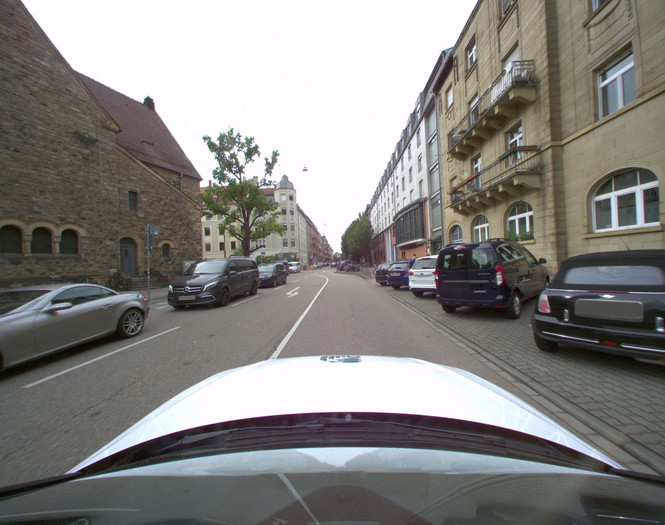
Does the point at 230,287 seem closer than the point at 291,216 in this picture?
Yes

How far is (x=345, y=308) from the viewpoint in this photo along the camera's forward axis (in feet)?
26.6

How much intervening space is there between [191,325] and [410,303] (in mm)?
6486

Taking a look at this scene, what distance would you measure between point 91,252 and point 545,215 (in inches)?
947

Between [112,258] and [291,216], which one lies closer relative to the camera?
[112,258]

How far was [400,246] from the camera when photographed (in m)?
37.2

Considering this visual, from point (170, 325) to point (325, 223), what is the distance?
40886 mm

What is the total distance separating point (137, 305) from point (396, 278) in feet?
31.5

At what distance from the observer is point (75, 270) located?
1448 centimetres

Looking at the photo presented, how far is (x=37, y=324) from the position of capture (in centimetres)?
387

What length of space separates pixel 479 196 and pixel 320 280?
13688 millimetres

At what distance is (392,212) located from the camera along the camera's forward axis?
42.2 metres

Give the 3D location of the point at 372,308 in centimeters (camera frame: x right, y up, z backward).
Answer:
(114, -149, -791)

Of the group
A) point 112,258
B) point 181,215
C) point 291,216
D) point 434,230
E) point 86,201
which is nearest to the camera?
point 86,201

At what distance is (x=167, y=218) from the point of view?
20.3 metres

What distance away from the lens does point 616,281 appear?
3209 millimetres

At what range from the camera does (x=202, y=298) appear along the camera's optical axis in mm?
8586

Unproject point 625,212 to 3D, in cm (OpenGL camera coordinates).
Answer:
(922, 154, -795)

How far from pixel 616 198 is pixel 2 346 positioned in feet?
53.4

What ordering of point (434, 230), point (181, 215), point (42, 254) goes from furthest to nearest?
point (434, 230)
point (181, 215)
point (42, 254)

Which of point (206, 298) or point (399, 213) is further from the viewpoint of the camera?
point (399, 213)

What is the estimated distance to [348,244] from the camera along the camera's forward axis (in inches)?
2573

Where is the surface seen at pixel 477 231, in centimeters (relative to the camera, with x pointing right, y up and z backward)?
(916, 191, -1627)
